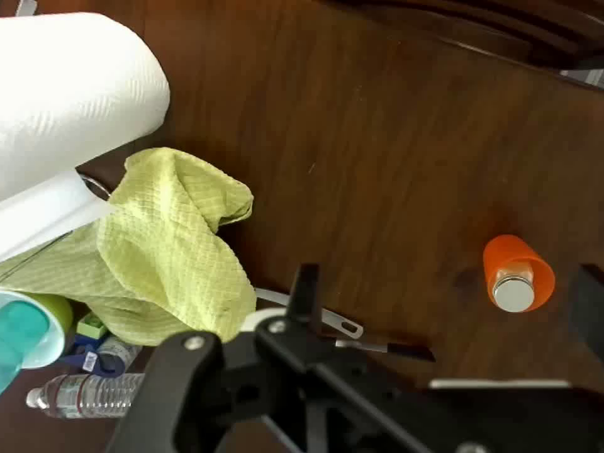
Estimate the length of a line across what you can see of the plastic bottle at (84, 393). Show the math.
Physical span ≈ 6.3 cm
Edges: (84, 374), (85, 417)
Span in pixels = √((85 − 84)² + (417 − 374)²) = 43 px
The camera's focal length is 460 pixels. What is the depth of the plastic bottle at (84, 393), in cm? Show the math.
Distance = focal length × physical span ÷ span in pixels = 460 × 6.3 ÷ 43 = 67.4 cm
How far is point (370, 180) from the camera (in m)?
0.592
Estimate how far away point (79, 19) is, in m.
0.475
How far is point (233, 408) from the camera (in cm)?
11.3
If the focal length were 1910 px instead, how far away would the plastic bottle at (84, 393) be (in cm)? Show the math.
Distance = focal length × physical span ÷ span in pixels = 1910 × 6.3 ÷ 43 = 279.8 cm
